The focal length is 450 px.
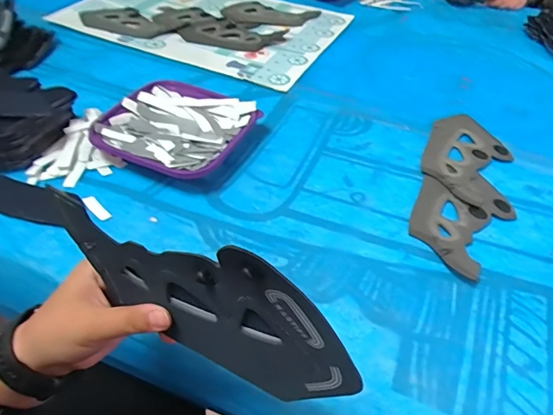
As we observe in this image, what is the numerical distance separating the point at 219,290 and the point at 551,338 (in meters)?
0.371

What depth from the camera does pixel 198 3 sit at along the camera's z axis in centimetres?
103.5

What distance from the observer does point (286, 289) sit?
23.4cm

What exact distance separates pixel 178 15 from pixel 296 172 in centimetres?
54.0

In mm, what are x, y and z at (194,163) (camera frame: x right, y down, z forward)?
(-104, -56, 566)

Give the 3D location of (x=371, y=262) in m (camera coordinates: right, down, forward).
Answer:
(0.109, 0.062, 0.509)

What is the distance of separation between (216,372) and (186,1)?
911mm

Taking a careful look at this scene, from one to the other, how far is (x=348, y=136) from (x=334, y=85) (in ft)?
0.502

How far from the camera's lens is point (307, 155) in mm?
645

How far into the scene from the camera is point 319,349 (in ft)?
0.824

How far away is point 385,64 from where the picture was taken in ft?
2.869

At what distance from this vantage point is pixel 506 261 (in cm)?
52.4

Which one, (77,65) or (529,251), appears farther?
(77,65)

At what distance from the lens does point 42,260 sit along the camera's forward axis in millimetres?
476

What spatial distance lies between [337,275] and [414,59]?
59.8 cm

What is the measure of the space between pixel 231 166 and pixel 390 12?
0.738 meters

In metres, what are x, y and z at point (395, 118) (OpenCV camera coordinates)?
(0.196, -0.147, 0.736)

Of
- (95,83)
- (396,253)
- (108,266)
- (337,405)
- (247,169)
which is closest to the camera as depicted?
(108,266)

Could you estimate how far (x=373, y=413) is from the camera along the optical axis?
38.4 centimetres

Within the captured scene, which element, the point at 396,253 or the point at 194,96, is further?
the point at 194,96

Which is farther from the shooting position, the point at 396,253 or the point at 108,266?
the point at 396,253

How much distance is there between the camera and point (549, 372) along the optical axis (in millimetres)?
425

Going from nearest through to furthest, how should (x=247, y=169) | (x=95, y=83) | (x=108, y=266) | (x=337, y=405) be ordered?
(x=108, y=266), (x=337, y=405), (x=247, y=169), (x=95, y=83)
